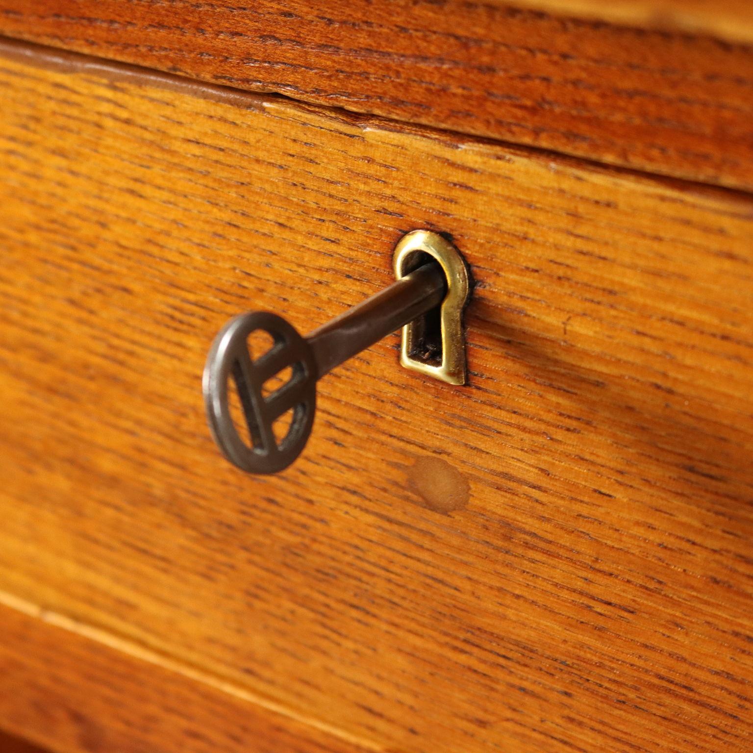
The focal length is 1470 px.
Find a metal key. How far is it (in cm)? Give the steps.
Position in the image: (302, 367)
Opposite edges: (212, 431), (438, 265)
Size in the image = sqrt((438 - 212)**2 + (431 - 265)**2) = 280 px
Actual size ~ 4.0 cm
Depth = focal length * actual size / size in the image = 1470 * 4.0 / 280 = 21.0 cm
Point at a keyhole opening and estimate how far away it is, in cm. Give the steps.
Position in the image: (427, 321)
Opposite edges: (421, 251), (428, 365)
Size in the image = sqrt((428 - 421)**2 + (365 - 251)**2) = 114 px
Actual size ~ 1.9 cm
Depth = focal length * actual size / size in the image = 1470 * 1.9 / 114 = 24.5 cm
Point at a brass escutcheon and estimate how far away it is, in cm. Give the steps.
Position in the image: (447, 306)
Opposite edges: (428, 230), (442, 381)
Size in the image = sqrt((442 - 428)**2 + (381 - 230)**2) = 152 px
Actual size ~ 2.5 cm
Depth = focal length * actual size / size in the image = 1470 * 2.5 / 152 = 24.2 cm
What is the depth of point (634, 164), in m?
0.211
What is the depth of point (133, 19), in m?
0.248
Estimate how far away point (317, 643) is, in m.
0.298
